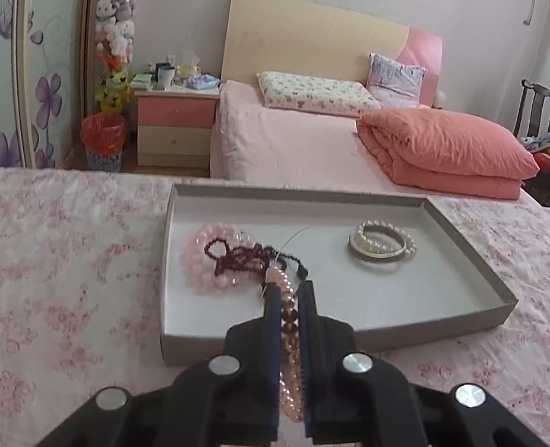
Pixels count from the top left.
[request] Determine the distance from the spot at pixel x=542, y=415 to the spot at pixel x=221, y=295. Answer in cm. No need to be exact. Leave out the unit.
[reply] 31
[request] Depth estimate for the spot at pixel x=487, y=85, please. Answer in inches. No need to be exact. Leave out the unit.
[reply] 97
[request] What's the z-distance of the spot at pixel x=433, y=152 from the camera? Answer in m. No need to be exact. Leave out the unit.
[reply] 1.20
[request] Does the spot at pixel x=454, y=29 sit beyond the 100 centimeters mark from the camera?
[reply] yes
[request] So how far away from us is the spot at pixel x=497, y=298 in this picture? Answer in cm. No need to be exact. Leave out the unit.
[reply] 32
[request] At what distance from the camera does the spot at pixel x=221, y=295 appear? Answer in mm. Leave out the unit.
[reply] 305
